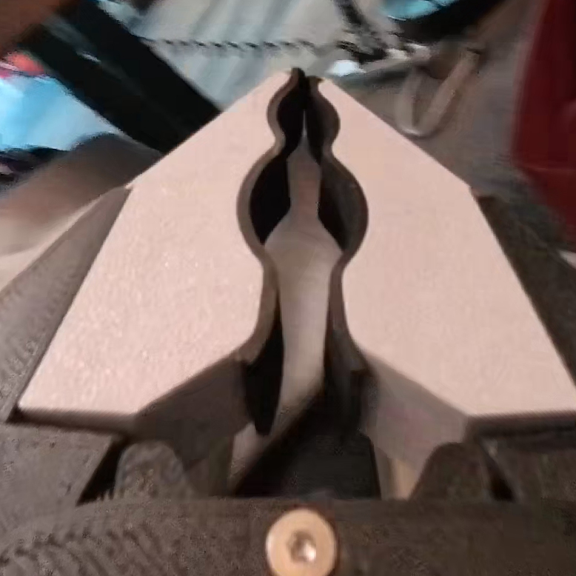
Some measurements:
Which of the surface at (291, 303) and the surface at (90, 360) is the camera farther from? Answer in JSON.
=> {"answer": "surface at (291, 303)"}
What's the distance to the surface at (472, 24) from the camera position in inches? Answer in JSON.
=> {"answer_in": 47.6}
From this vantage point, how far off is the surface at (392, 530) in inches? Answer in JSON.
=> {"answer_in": 2.3}
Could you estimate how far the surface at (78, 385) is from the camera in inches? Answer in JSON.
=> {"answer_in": 2.8}
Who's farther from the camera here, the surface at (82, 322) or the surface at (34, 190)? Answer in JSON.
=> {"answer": "surface at (34, 190)"}
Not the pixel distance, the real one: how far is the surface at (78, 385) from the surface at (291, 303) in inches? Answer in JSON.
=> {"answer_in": 10.2}
